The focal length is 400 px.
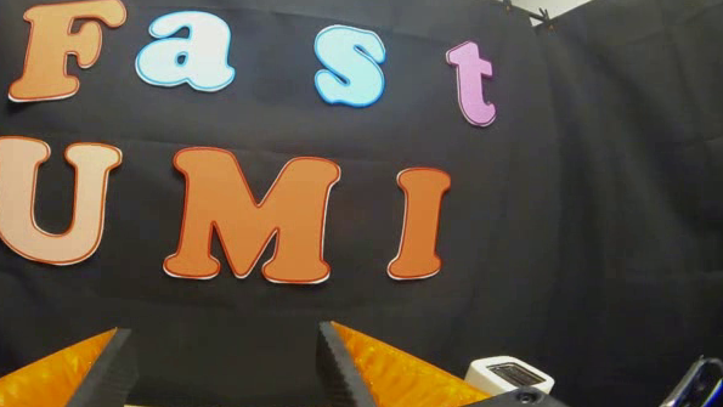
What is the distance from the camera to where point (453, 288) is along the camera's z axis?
0.987m

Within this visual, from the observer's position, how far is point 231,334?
0.777 meters

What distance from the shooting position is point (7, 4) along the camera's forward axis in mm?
560

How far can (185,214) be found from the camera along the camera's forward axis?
721 mm

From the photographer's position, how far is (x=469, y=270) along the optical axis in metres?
1.003

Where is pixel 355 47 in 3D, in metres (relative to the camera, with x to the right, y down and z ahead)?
(0.006, -0.425, 0.892)

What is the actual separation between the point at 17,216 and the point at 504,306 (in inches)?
50.76

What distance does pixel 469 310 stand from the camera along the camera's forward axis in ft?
3.344

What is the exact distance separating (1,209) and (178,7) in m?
0.700

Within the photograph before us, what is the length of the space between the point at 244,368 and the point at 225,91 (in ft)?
2.329

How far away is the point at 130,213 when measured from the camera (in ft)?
2.231

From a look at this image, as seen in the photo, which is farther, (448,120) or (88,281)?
(448,120)

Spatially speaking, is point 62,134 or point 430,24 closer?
point 62,134

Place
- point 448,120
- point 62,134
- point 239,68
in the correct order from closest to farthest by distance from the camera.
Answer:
point 62,134 < point 239,68 < point 448,120

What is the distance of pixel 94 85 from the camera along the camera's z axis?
0.650 meters

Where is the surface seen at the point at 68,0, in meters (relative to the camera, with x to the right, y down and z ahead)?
(-0.695, -0.588, 0.642)

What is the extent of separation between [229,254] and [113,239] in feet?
0.804

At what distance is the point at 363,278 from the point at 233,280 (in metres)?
0.291

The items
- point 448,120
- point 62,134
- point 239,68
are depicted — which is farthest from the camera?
point 448,120

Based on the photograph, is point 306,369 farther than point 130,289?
Yes

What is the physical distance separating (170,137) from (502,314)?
1.044 metres

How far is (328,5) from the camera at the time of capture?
894 millimetres

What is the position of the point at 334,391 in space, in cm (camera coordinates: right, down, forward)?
(-0.3, 7.5, 12.5)
